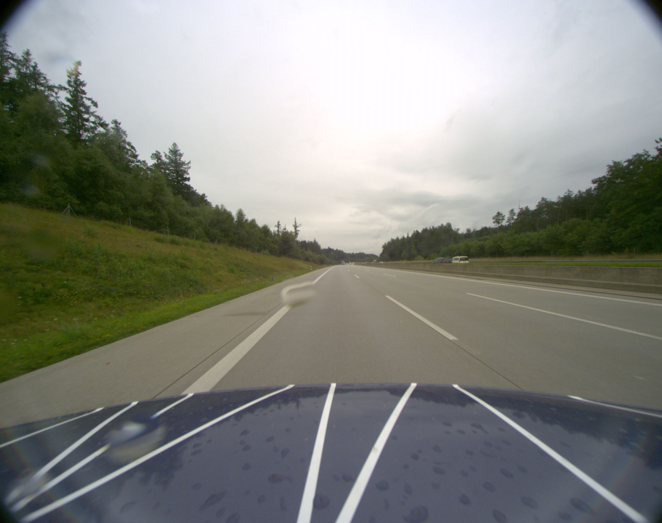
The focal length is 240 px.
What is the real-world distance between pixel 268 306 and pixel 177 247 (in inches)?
862

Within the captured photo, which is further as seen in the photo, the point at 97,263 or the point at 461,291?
the point at 97,263

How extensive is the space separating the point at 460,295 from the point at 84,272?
17.4m

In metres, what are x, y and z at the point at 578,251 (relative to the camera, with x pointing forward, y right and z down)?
(54.36, 57.36, -2.35)

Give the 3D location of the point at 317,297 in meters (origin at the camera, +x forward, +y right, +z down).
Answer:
(11.44, -0.63, 1.71)

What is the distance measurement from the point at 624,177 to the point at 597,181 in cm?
321

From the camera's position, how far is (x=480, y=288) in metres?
12.2

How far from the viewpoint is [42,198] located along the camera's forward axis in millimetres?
21848

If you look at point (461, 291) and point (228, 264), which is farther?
point (228, 264)

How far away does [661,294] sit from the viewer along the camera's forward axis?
26.7 ft

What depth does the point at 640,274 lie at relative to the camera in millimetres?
8762

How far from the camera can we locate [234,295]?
39.9ft

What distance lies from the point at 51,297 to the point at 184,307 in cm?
444

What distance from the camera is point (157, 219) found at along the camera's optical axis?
3594 cm

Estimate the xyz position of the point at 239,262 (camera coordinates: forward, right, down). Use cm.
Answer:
(3114, -1188, 18)

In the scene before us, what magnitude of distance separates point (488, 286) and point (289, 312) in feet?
37.9

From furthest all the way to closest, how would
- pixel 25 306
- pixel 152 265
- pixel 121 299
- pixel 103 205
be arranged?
pixel 103 205 > pixel 152 265 > pixel 121 299 > pixel 25 306

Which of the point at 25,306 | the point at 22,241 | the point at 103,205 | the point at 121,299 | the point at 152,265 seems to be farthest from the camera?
the point at 103,205

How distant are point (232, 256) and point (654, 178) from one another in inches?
2530

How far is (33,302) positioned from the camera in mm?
8026

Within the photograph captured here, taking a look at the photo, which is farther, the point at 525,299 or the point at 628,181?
the point at 628,181

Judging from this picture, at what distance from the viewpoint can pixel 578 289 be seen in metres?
10.7

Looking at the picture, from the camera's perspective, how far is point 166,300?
1188 cm
